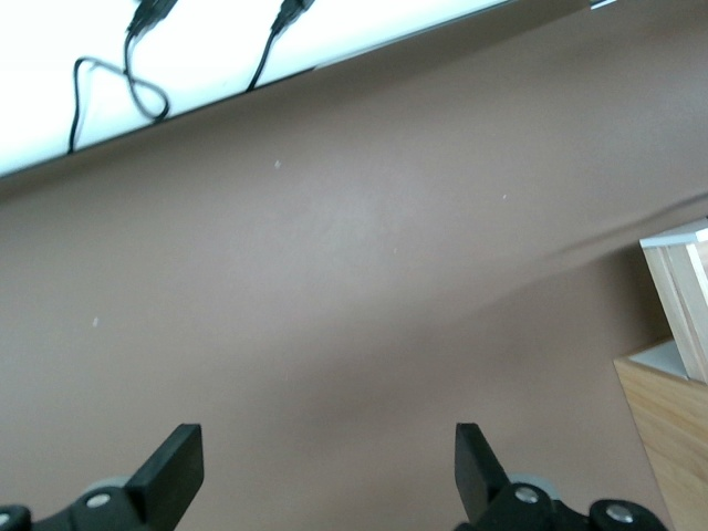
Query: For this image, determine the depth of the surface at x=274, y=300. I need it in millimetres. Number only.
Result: 564
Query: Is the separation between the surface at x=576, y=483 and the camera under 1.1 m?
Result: Yes.
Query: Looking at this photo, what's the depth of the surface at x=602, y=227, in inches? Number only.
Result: 22.7
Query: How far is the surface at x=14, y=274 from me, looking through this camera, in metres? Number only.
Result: 0.553
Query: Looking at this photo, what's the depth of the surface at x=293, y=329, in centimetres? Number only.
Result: 56.5
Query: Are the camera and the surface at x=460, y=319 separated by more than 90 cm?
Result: No.
